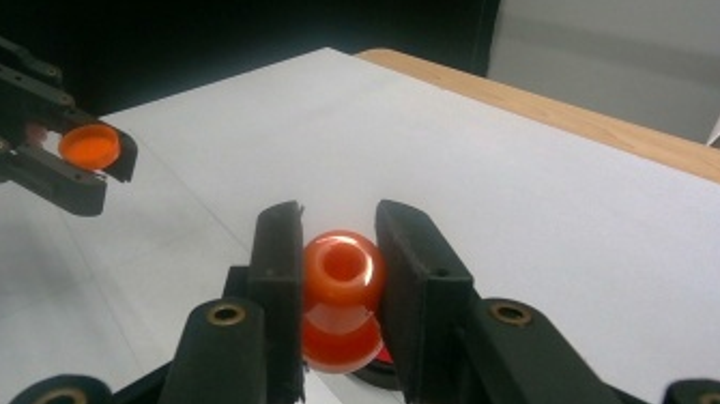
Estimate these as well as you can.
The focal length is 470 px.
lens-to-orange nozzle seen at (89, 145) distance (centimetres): 21.6
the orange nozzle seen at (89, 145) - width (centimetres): 2.6
